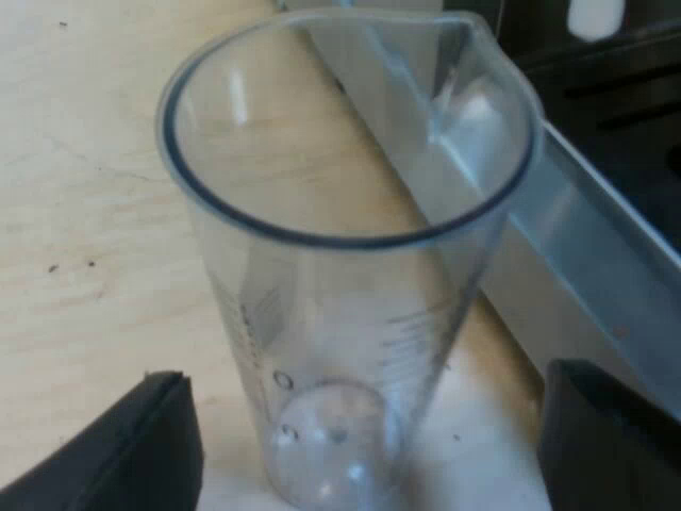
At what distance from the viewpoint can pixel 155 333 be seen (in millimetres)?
199

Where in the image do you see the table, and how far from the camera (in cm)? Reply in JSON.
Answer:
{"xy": [85, 213], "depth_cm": 23.0}

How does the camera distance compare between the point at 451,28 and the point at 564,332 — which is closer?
the point at 564,332

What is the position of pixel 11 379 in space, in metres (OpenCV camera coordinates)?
(-0.098, 0.031, 0.188)

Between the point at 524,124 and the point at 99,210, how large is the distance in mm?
148

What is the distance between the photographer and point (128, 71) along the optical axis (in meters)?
0.284

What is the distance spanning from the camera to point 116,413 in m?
0.098

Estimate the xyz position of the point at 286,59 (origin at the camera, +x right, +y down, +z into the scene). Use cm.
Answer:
(-2.8, -9.6, 29.1)

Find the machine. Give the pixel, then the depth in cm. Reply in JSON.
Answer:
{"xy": [580, 213], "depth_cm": 16.3}

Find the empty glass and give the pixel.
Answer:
[341, 266]

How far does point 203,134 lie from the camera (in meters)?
0.258

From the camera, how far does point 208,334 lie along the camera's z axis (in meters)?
0.200

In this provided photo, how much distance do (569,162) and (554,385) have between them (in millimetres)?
82

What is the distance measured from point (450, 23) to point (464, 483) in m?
0.126

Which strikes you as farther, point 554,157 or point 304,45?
point 304,45

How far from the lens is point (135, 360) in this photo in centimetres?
19.3

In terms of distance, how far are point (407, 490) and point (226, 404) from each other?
56mm

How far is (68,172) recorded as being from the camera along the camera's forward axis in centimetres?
24.3

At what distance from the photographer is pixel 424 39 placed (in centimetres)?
18.9

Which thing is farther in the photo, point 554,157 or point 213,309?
point 213,309
